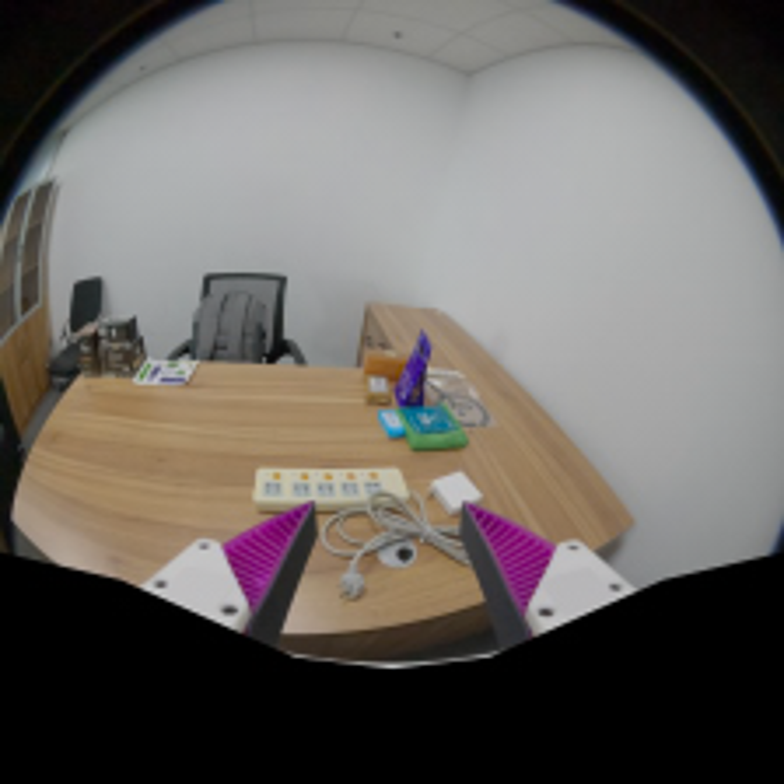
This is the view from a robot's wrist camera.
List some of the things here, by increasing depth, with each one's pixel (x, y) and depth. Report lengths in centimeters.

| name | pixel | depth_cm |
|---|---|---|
| white power strip | [274, 488] | 46.7 |
| coiled gray cable | [400, 523] | 47.9 |
| white square adapter | [453, 491] | 55.4 |
| paper booklet | [155, 372] | 68.3 |
| green packet | [428, 428] | 71.2 |
| blue packet | [390, 421] | 71.7 |
| blue packet | [428, 418] | 74.7 |
| purple snack bag | [411, 383] | 78.1 |
| brown cardboard box | [376, 362] | 86.4 |
| coiled gray cable | [453, 400] | 89.1 |
| gray backpack | [225, 327] | 110.7 |
| black office chair | [271, 288] | 125.8 |

